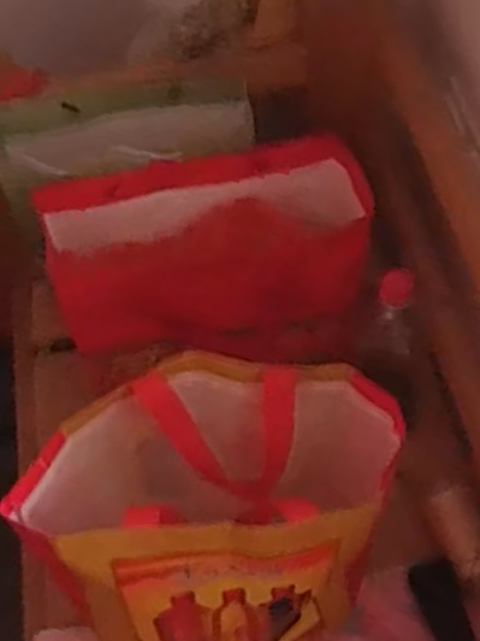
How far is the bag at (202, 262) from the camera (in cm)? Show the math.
Edge pixels: (53, 293), (371, 238)
Real size ≈ 32.9 cm
Size in the image = sqrt((371 - 53)^2 + (293 - 238)^2) = 323 px
Focal length ≈ 840 px
Depth = focal length * real size / size in the image = 840 * 32.9 / 323 = 85.6 cm
